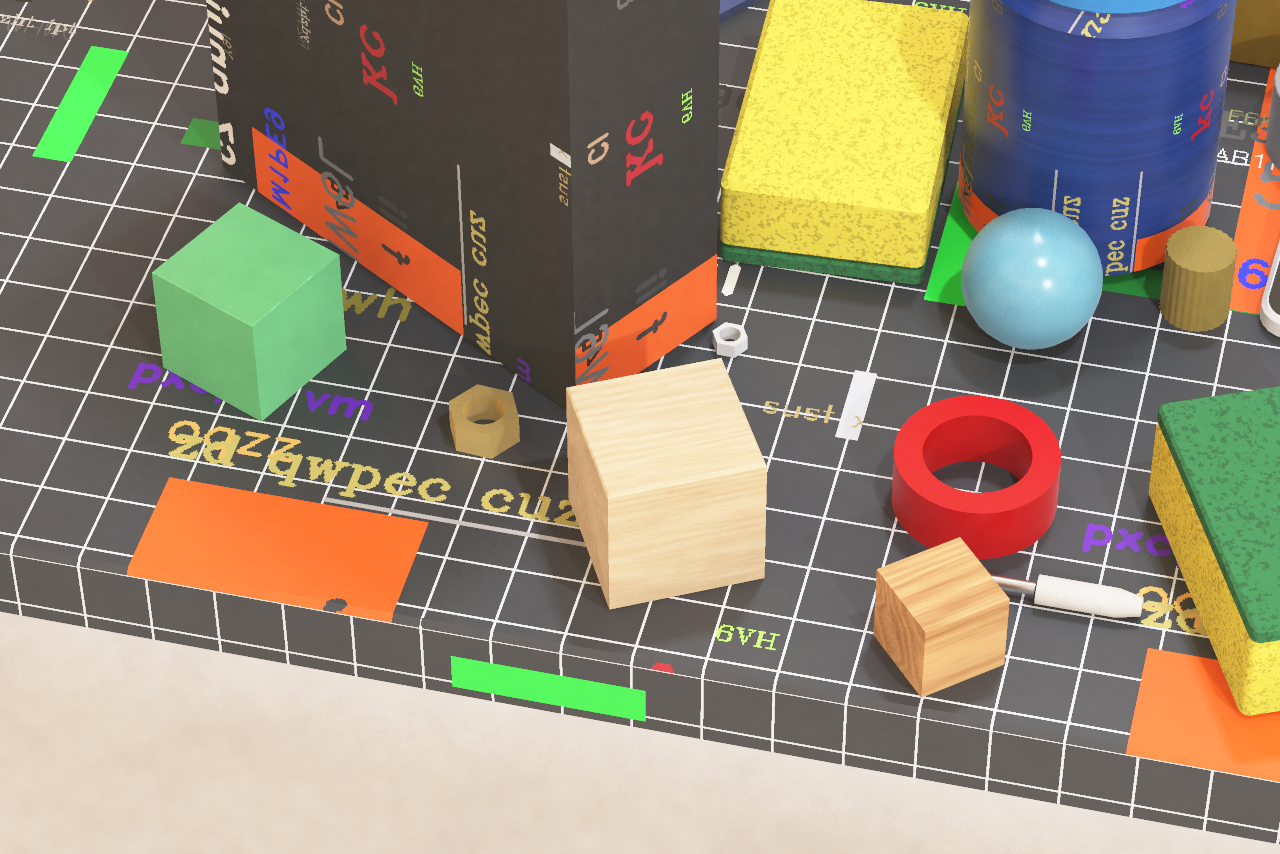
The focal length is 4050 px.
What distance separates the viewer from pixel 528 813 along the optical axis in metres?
2.028

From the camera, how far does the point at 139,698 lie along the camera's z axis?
2.084m

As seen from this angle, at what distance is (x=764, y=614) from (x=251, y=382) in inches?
6.78

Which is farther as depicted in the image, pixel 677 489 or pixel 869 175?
pixel 869 175

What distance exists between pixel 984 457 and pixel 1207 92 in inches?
5.14

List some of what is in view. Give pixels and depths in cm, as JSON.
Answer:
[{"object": "plug", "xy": [1076, 595], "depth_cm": 115.3}, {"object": "nut", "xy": [729, 333], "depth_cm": 123.9}]

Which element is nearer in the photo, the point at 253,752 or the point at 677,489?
the point at 677,489

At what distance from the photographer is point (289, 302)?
1.200 metres

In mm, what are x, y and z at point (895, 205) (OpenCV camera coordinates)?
(78, -68, 1237)

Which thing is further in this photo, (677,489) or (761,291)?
(761,291)

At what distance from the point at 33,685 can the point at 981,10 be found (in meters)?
1.004

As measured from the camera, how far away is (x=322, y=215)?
4.157ft

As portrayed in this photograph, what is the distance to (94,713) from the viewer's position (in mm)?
2077

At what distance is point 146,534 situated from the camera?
1.183 metres

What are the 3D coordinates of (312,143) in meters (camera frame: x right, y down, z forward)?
(-0.101, -0.087, 1.248)

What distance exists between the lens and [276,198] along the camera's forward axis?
1.283m

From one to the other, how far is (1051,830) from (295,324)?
0.897 m

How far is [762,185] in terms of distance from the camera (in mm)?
1243
